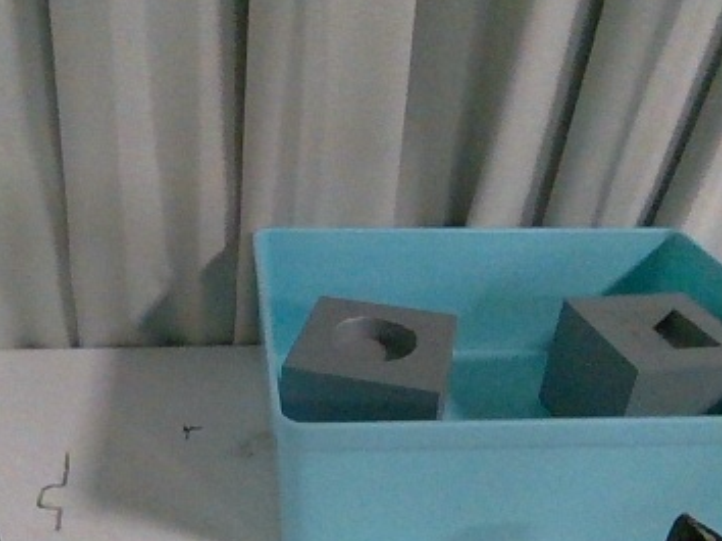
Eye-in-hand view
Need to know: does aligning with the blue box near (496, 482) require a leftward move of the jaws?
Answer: nope
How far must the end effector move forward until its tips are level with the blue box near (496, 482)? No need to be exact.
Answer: Roughly 0.24 metres.
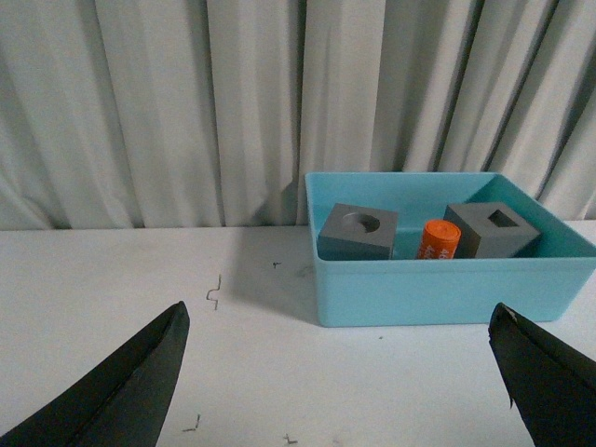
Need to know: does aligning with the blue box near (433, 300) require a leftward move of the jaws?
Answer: nope
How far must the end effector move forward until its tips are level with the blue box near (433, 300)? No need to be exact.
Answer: Roughly 0.24 metres.
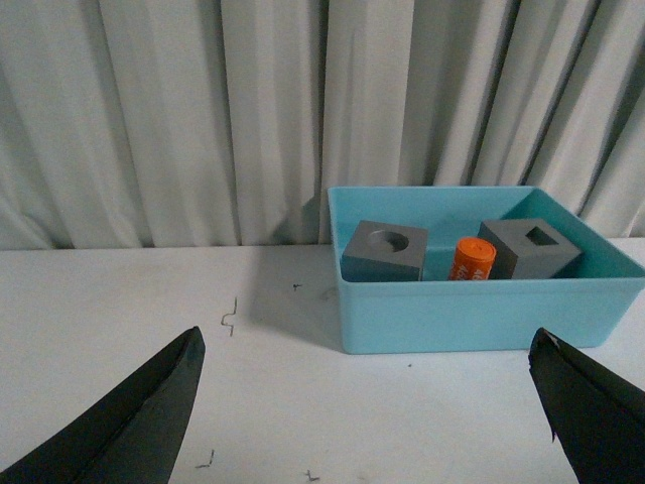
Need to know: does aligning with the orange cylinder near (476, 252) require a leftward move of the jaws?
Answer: nope
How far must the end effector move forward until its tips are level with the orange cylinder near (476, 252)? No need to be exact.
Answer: Roughly 0.31 metres.
